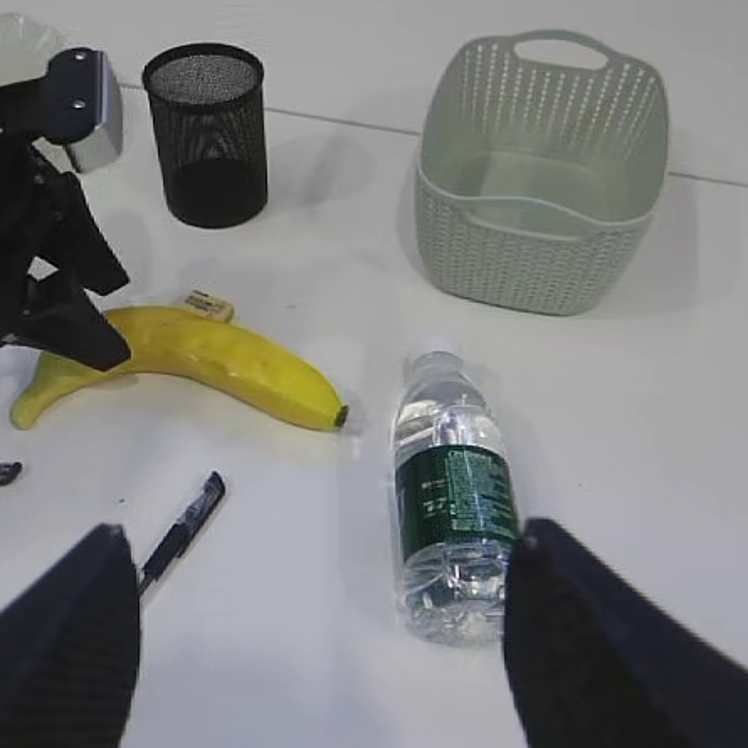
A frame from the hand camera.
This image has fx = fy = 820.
Prompt: With y measured downward from the top of the image, whose center has the lower y number, the curved yellow banana or the bottle at (451, 478)?
[1] the curved yellow banana
[2] the bottle
Response: 1

Prompt: If the curved yellow banana must leave the photo by the nearest side, which way does it travel, right or left?
[1] right
[2] left
Response: 2

Prompt: If a scanner read this picture from top to bottom, which of the bottle at (451, 478) or the curved yellow banana would get scanned last?
[1] the bottle
[2] the curved yellow banana
Response: 1

Prompt: For someone looking through this camera's viewfinder, is the curved yellow banana on their right or left?
[1] left
[2] right
Response: 1

Prompt: If the bottle at (451, 478) switched sides relative to the gripper, would it end up on the camera's left?
[1] no
[2] yes
Response: 2

